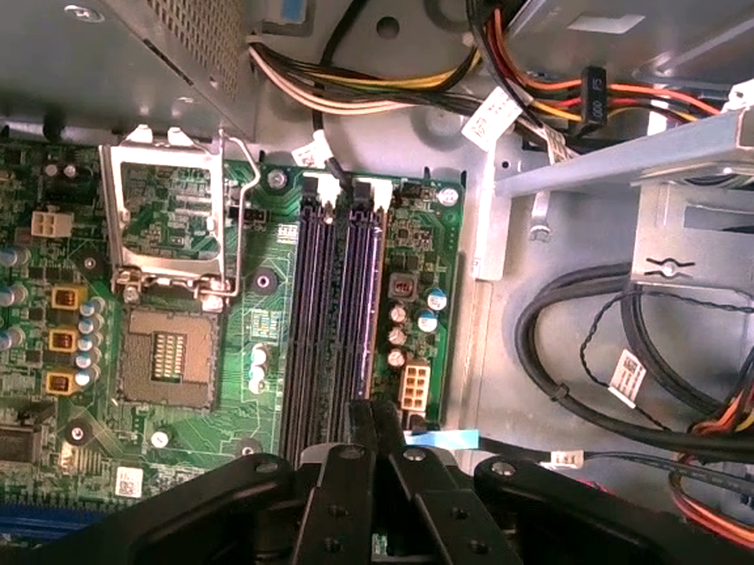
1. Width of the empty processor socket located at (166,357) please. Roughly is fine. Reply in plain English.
For the empty processor socket located at (166,357), the width is 40 mm.
